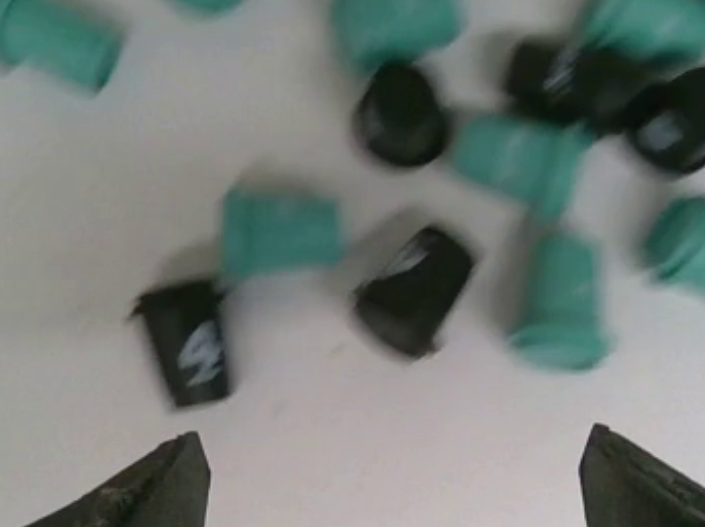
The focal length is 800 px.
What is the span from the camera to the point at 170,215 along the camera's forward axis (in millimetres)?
312

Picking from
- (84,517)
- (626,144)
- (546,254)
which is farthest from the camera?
(626,144)

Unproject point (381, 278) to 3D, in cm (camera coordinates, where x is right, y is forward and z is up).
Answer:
(1.0, 27.9, -0.6)

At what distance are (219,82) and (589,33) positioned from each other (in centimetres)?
14.1

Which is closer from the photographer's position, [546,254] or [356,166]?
[546,254]

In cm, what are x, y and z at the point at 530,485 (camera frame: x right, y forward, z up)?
(6.5, 28.9, -8.2)

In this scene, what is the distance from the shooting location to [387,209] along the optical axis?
0.31m

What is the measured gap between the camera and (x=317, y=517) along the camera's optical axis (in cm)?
28.9

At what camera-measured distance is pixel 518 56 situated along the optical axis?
0.29 meters

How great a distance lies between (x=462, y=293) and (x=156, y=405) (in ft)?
0.40

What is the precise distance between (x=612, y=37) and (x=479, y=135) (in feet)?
0.20

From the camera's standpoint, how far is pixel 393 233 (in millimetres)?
308

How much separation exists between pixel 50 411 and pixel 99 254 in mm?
63

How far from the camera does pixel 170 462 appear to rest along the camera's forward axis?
0.12 m

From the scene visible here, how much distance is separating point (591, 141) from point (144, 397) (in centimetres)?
19.0

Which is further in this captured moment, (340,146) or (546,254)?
(340,146)

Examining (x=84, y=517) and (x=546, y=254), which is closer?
(x=84, y=517)

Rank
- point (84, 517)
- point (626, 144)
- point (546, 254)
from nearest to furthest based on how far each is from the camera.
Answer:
1. point (84, 517)
2. point (546, 254)
3. point (626, 144)

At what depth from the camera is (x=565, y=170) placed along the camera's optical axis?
0.28 meters

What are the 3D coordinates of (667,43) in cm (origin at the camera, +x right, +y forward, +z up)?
(11.3, 29.6, 7.8)

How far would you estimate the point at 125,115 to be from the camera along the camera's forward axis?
0.32 metres

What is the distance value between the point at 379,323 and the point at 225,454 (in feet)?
0.26

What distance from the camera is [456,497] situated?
28.9 cm
